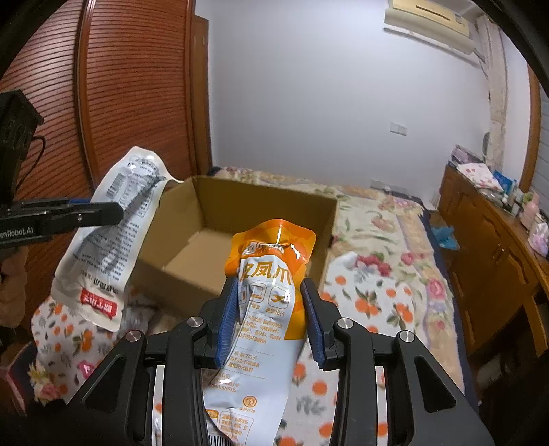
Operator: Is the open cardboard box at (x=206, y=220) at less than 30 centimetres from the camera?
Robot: No.
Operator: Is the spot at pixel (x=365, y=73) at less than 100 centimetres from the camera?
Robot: No.
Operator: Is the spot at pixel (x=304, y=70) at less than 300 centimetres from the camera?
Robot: Yes.
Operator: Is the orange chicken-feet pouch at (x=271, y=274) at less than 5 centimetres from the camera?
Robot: No.
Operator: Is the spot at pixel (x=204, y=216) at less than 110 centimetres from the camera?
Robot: Yes.
